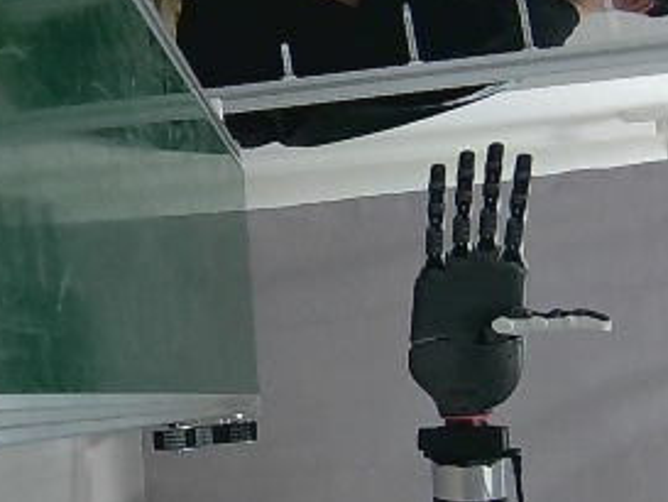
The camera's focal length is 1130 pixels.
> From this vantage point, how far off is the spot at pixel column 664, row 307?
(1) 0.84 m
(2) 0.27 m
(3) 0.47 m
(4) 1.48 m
(4) 1.48 m
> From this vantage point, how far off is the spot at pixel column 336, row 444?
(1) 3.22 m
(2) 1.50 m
(2) 1.50 m
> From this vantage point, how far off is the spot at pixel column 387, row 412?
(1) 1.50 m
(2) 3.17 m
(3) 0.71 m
(1) 1.50 m
